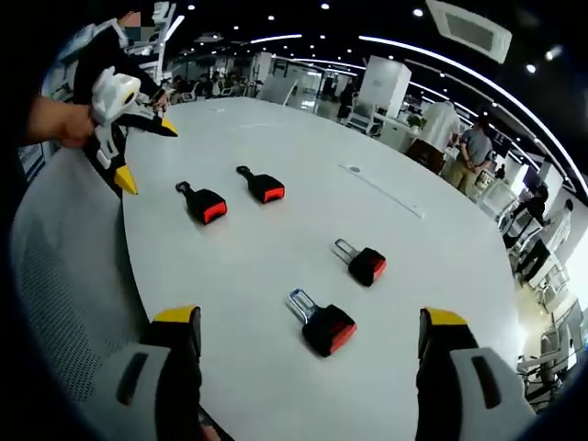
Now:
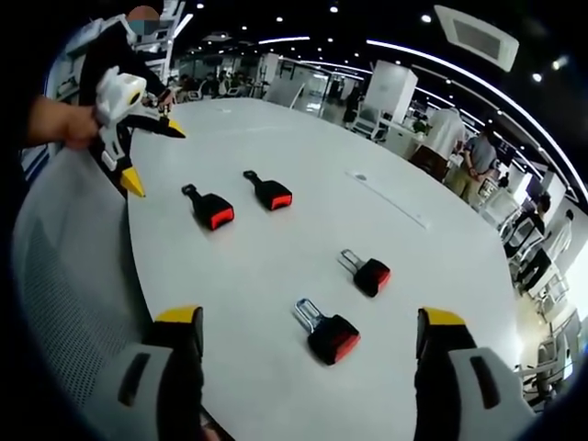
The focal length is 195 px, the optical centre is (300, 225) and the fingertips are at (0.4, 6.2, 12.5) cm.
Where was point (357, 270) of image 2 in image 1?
[352, 259]
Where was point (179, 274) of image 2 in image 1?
[174, 269]
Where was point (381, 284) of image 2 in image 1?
[377, 273]
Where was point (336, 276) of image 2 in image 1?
[330, 265]
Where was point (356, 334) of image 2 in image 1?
[351, 324]
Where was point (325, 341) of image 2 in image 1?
[320, 332]
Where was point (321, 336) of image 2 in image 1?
[315, 327]
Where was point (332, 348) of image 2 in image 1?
[327, 339]
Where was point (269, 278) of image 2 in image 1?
[263, 270]
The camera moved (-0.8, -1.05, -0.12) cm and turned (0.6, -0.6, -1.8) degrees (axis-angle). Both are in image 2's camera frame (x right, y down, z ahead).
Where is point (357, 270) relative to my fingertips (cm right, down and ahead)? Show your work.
In image 1: (352, 259)
Lens distortion: small
Without the rotation = (352, 259) rotated by (-0.6, 0.6, 1.8) degrees = (353, 263)
Disparity in y = 263 - 270 = -7 px, too small to triangulate
Estimated depth ≈ 28.0 cm
Right of the camera ≈ 8.6 cm
Down from the camera ≈ 6.8 cm
From the fingertips = (right, down, depth) - fingertips = (8.6, 6.8, 28.0) - (0.4, 6.2, 12.5) = (8.2, 0.6, 15.5) cm
Is that point where the fingertips would close? no
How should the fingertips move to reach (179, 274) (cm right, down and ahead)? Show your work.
In image 1: (174, 269)
Lens distortion: too large to triangulate
Estimated depth ≈ 22.4 cm
Right of the camera ≈ -16.6 cm
Down from the camera ≈ 6.7 cm
From the fingertips = (right, down, depth) - fingertips = (-16.6, 6.7, 22.4) - (0.4, 6.2, 12.5) = (-17.0, 0.5, 9.9) cm
Is that point where the fingertips would close? no
